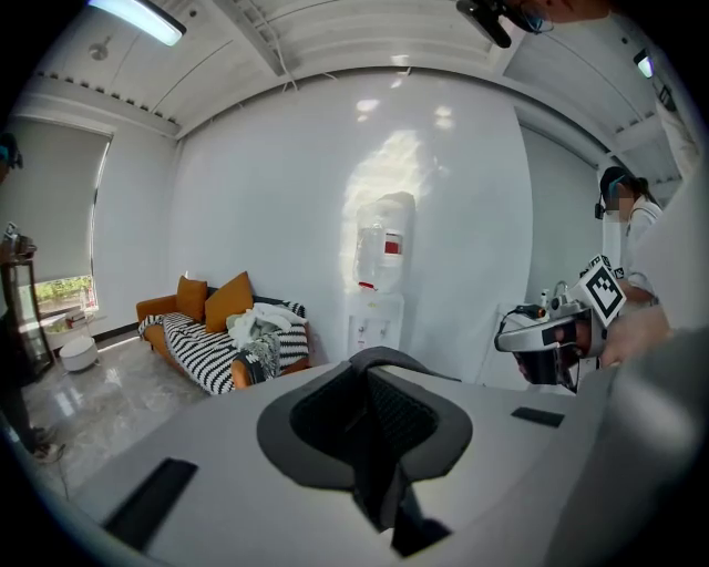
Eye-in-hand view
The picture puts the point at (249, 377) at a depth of 61.9 cm.
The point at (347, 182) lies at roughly 104.3 cm from the camera.
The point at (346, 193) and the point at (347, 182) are 8.2 cm apart.
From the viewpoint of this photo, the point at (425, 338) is 110.4 cm away.
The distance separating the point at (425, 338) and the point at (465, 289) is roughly 43.5 cm.
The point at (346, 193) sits 105.6 cm from the camera.
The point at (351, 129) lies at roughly 97.4 cm from the camera.
